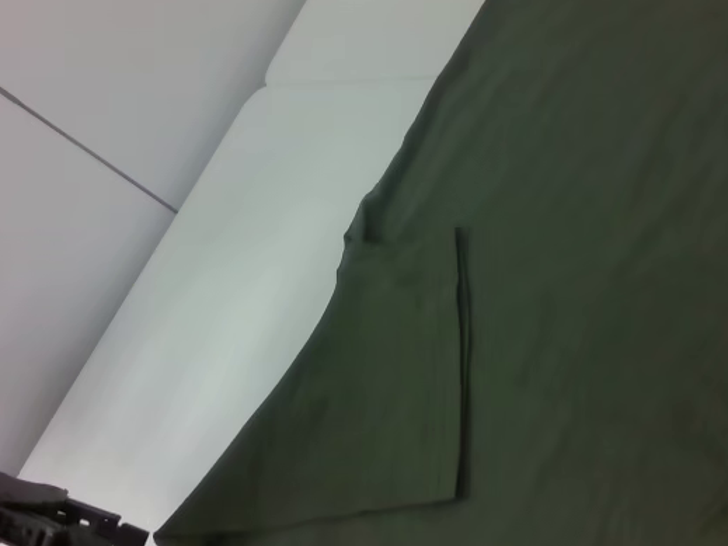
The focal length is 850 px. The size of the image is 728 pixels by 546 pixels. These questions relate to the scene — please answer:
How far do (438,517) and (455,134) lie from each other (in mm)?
277

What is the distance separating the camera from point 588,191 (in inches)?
19.04

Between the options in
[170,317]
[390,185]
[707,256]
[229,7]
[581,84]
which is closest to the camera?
[707,256]

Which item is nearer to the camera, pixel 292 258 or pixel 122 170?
pixel 292 258

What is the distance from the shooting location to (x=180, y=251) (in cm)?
82.9

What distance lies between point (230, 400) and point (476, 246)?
231mm

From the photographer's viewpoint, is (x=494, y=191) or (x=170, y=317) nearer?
(x=494, y=191)

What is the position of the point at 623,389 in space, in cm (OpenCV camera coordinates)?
(12.2, 5.5, 40.2)

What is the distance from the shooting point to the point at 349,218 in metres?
0.648

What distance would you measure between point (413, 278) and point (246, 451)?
6.13 inches

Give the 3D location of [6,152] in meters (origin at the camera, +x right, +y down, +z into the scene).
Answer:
(-0.333, -0.112, 0.792)

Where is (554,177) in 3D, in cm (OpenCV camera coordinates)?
(11.3, -5.6, 50.9)

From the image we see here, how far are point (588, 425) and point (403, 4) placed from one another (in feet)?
1.552

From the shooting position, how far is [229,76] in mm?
903

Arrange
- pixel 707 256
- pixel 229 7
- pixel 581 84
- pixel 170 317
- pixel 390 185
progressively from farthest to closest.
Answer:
1. pixel 229 7
2. pixel 170 317
3. pixel 390 185
4. pixel 581 84
5. pixel 707 256

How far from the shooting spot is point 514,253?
49.9 centimetres

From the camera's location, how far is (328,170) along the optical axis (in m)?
0.705

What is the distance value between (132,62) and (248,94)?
5.09 inches

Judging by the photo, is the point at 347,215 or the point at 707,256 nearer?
the point at 707,256

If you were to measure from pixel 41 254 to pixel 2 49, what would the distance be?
19.2 centimetres

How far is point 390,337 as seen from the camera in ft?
1.746

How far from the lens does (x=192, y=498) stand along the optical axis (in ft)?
1.782

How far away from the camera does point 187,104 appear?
2.896 ft
